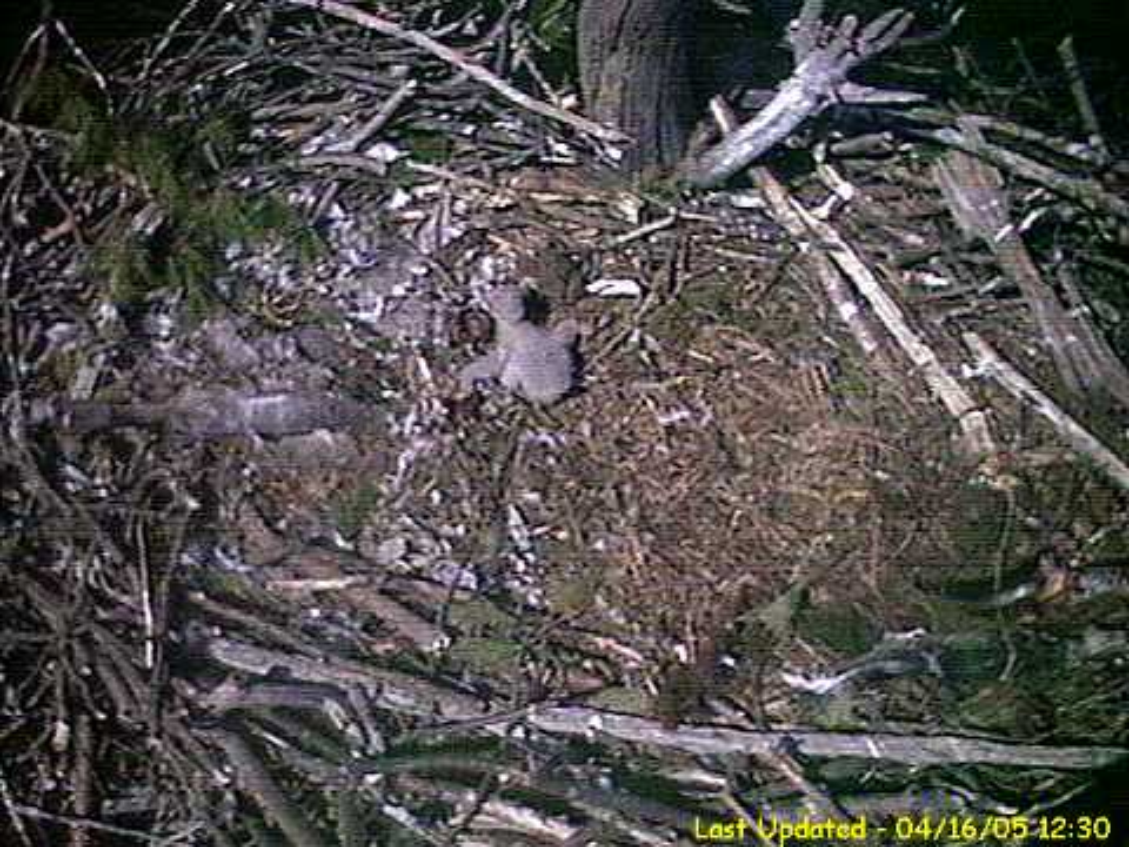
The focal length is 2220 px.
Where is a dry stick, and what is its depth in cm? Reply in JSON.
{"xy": [887, 318], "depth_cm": 403.3}
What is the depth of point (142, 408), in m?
4.050
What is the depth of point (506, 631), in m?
3.884
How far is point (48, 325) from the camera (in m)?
4.082
